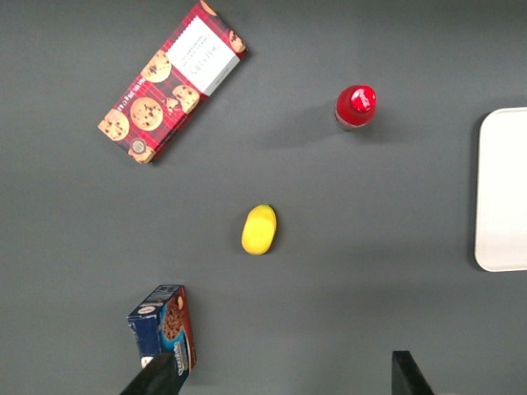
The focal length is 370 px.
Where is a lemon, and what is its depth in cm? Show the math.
Location: (259, 229)
Edges: (252, 254), (268, 204)
Span in pixels = √((268 - 252)² + (254 - 204)²) = 52 px
Physical span ≈ 8.4 cm
Depth = focal length × physical span / span in pixels = 370 × 8.4 / 52 = 59.8 cm
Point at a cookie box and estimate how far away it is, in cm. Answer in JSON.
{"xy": [162, 326], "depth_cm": 55.0}
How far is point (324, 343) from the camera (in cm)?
67.2
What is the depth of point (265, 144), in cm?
59.1
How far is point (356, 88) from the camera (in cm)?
41.3
